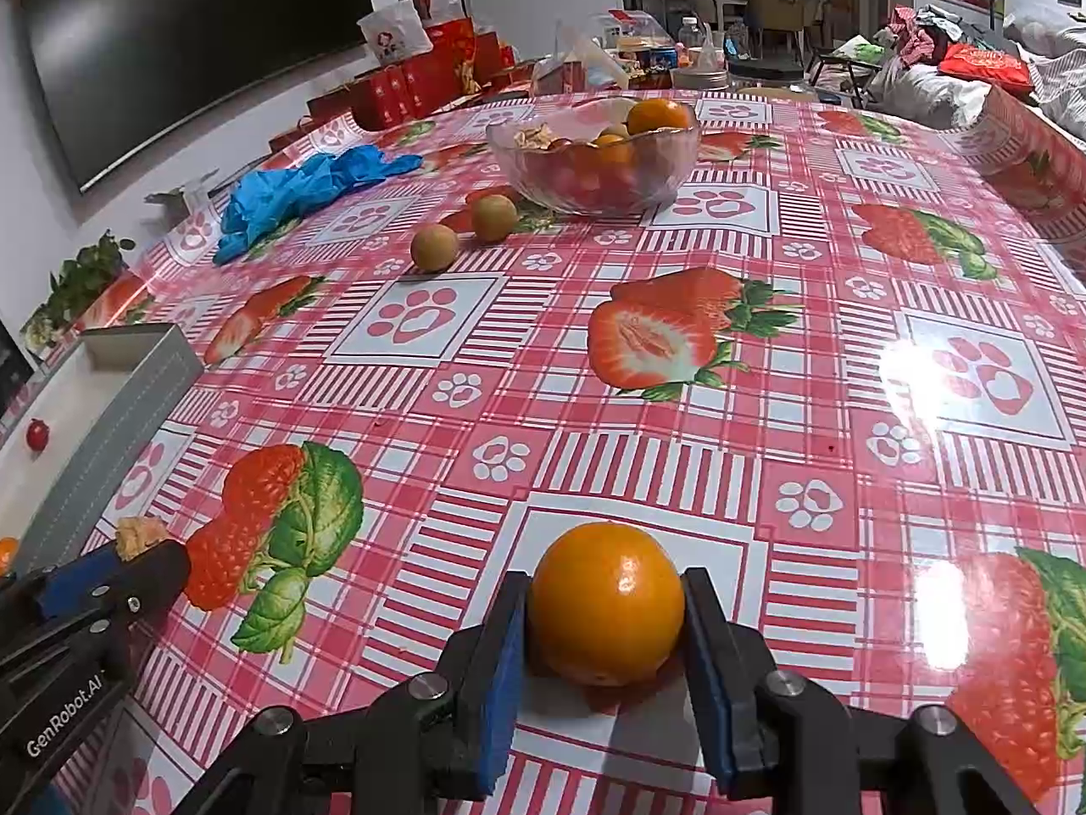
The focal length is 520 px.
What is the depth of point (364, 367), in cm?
20.8
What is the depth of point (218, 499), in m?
0.170
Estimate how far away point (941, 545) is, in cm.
12.6
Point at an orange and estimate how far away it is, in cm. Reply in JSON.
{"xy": [605, 603], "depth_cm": 9.9}
